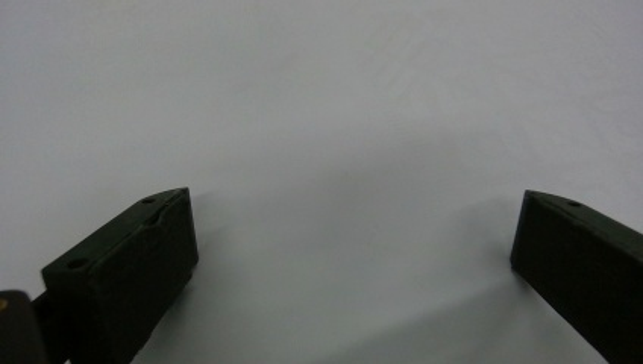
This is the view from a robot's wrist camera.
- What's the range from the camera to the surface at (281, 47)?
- 0.145 meters
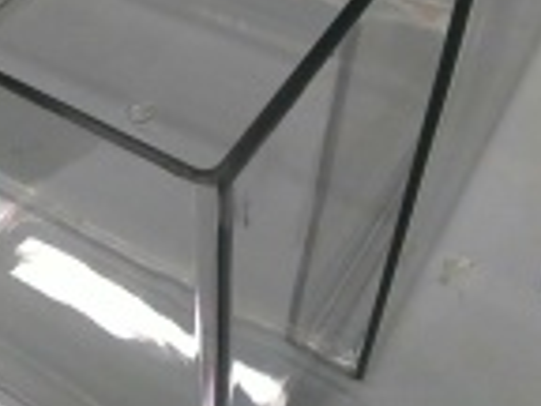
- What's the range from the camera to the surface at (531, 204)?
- 0.205 meters
